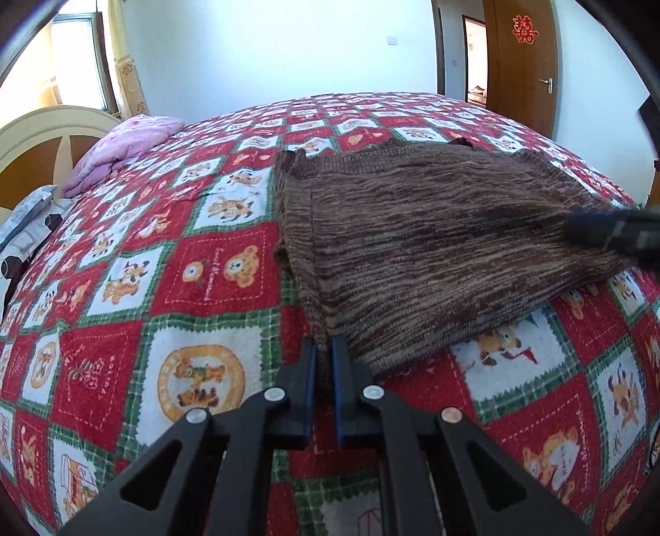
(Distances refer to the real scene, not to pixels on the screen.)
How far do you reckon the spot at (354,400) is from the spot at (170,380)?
Approximately 0.100 m.
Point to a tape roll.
Not in frame.
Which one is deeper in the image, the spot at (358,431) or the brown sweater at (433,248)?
The brown sweater at (433,248).
